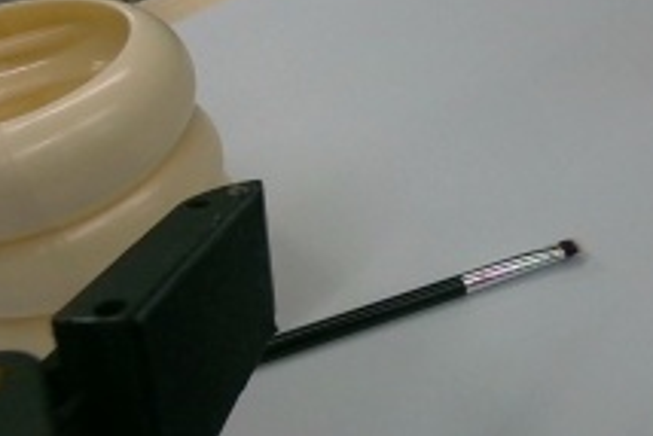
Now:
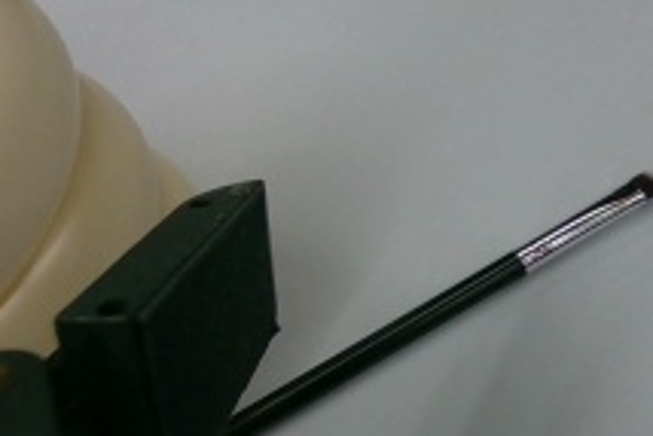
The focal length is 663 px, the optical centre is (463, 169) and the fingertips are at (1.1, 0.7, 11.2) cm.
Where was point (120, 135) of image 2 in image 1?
[207, 148]
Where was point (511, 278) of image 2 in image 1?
[454, 294]
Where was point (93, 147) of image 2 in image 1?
[191, 141]
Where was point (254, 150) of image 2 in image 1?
[290, 191]
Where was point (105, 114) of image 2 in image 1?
[202, 131]
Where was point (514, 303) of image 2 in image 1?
[457, 311]
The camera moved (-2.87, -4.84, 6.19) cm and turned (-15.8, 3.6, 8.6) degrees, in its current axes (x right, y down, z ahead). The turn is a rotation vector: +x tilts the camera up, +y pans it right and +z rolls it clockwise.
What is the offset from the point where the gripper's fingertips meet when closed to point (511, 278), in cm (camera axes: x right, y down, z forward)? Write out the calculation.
Same point in image 1: (454, 294)
Lens distortion: small
With the camera's turn undone = (454, 294) rotated by (15.8, -3.6, -8.6) degrees = (417, 113)
Disparity in y = 113 - 278 = -165 px
Pixels from centre = 113 - 169 = -56 px
Depth = (focal length × move down - pixels from centre × move ahead) / disparity = (663 × (-4.84) - (-56) × 6.19) / (-165) = (-3208.92 - (-346.64)) / (-165) = -2862.28 / (-165) = 17.3 cm
Right of the camera = (x - centre x) × depth / focal length = (511 - 463) × 17.3 / 663 = 1.3 cm
Down from the camera = (y - centre y) × depth / focal length = (278 - 169) × 17.3 / 663 = 2.8 cm
From the fingertips = (right, down, depth) - fingertips = (1.3, 2.8, 17.3) - (1.1, 0.7, 11.2) = (0.2, 2.1, 6.1) cm
Between the fingers? no
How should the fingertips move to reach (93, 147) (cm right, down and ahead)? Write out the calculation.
Same point in image 1: (191, 141)
Lens distortion: small
With the camera's turn undone = (191, 141) rotated by (15.8, -3.6, -8.6) degrees = (112, -4)
Disparity in y = -4 - 147 = -151 px
Pixels from centre = -4 - 169 = -173 px
Depth = (focal length × move down - pixels from centre × move ahead) / disparity = (663 × (-4.84) - (-173) × 6.19) / (-151) = (-3208.92 - (-1070.87)) / (-151) = -2138.05 / (-151) = 14.2 cm
Right of the camera = (x - centre x) × depth / focal length = (93 - 463) × 14.2 / 663 = -7.9 cm
Down from the camera = (y - centre y) × depth / focal length = (147 - 169) × 14.2 / 663 = -0.5 cm
From the fingertips = (right, down, depth) - fingertips = (-7.9, -0.5, 14.2) - (1.1, 0.7, 11.2) = (-9.0, -1.2, 3.0) cm
Between the fingers? no
